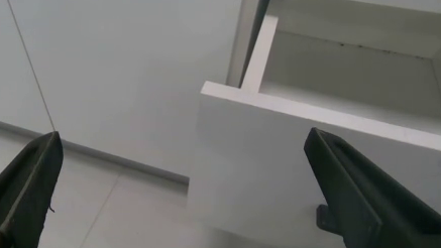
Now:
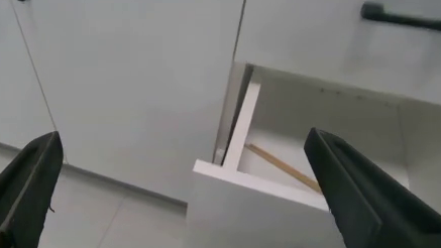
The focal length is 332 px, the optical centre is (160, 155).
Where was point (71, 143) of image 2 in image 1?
[59, 110]
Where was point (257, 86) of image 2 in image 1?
[274, 20]
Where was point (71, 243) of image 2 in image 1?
[61, 224]
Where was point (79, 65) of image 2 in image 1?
[63, 6]
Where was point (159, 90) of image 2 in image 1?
[157, 31]
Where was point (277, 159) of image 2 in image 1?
hidden
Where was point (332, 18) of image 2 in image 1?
out of view
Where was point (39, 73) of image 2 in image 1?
[19, 21]
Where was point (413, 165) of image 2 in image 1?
out of view
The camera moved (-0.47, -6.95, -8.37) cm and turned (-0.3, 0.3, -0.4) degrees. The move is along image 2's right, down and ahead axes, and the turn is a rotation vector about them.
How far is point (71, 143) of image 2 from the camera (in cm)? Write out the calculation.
Match in image 1: (59, 110)
Lens distortion: small
Without the rotation = (59, 110) rotated by (0.3, -0.3, 0.4) degrees = (57, 107)
Parallax in y = 107 − 143 = -36 px
Pixels from centre = 107 − 155 = -48 px
Depth = (focal length × move down − pixels from centre × move ahead) ÷ parallax = (332 × (-6.95) − (-48) × (-8.37)) ÷ (-36) = (-2307.4 − 401.76) ÷ (-36) = -2709.16 ÷ (-36) = 75.3 cm
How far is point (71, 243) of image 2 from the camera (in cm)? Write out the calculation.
Match in image 1: (61, 224)
Lens distortion: small
Without the rotation = (61, 224) rotated by (0.3, -0.3, 0.4) degrees = (59, 222)
Parallax in y = 222 − 243 = -21 px
Pixels from centre = 222 − 155 = 67 px
Depth = (focal length × move down − pixels from centre × move ahead) ÷ parallax = (332 × (-6.95) − 67 × (-8.37)) ÷ (-21) = (-2307.4 − (-560.79)) ÷ (-21) = -1746.61 ÷ (-21) = 83.2 cm
